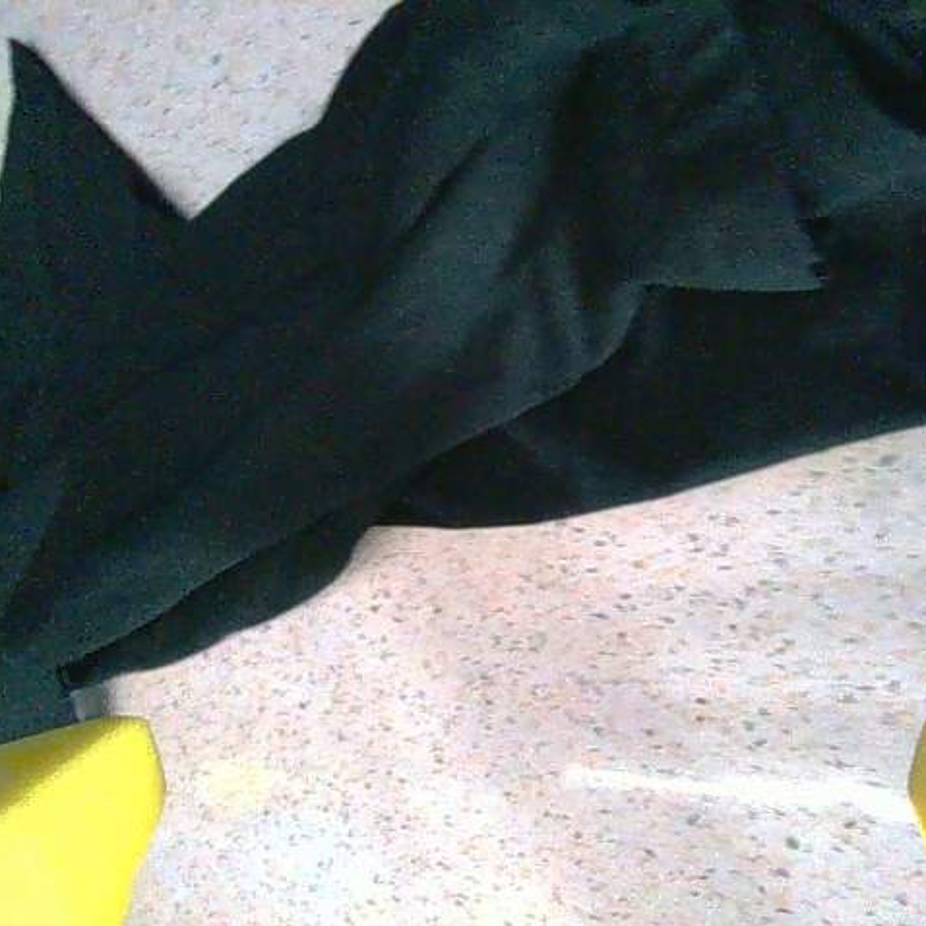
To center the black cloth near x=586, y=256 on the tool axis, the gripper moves 1.3 centimeters right and 3.9 centimeters up.
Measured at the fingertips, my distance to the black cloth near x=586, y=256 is 11.9 centimeters.
